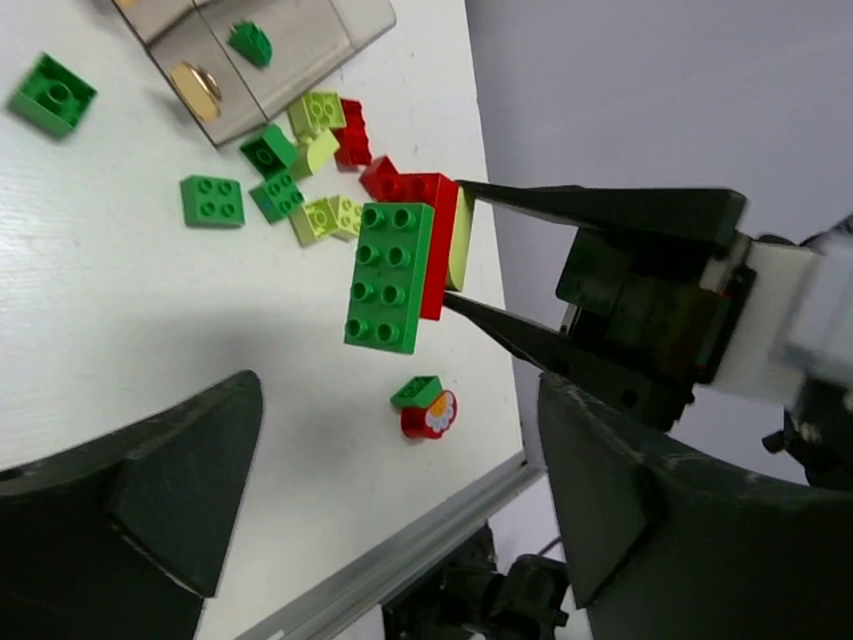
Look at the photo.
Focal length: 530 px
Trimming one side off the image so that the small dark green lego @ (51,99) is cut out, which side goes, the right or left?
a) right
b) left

b

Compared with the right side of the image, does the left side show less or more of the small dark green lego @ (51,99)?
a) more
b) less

a

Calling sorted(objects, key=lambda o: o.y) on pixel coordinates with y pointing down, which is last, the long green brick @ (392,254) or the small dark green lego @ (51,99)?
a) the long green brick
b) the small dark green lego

a

